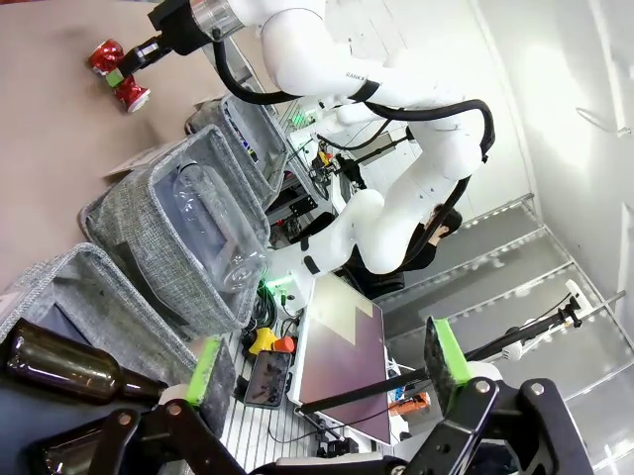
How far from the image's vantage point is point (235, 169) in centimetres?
59.5

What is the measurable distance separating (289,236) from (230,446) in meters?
2.16

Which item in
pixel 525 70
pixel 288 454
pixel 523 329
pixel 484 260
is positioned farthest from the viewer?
pixel 484 260

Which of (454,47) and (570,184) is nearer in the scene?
(570,184)

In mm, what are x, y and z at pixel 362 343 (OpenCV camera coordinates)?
(150, 339, 1173)

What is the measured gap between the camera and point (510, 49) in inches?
91.37

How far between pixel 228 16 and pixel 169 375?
0.46 metres

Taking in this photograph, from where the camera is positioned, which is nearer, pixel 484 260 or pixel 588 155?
pixel 588 155

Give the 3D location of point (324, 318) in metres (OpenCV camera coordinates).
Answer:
(0.022, 0.235, 1.114)

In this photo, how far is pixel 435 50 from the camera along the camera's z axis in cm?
274.3

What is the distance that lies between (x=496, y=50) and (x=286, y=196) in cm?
229.5

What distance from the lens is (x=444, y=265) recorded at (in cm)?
361.2

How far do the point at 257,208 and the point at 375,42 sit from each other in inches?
110.68

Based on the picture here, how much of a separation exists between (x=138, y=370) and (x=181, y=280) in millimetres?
113

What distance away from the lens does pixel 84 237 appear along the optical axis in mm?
350

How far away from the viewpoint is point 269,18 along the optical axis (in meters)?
0.41

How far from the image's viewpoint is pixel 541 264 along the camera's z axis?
2.94 meters

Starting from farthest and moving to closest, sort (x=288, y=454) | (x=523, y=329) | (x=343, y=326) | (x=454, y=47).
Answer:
(x=454, y=47) → (x=343, y=326) → (x=288, y=454) → (x=523, y=329)

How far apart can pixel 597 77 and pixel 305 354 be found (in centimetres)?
213.9

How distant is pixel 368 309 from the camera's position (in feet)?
4.45

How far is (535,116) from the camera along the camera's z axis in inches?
99.10

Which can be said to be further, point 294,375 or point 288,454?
point 294,375

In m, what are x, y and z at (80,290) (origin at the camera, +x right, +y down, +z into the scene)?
(-0.238, 0.047, 0.304)
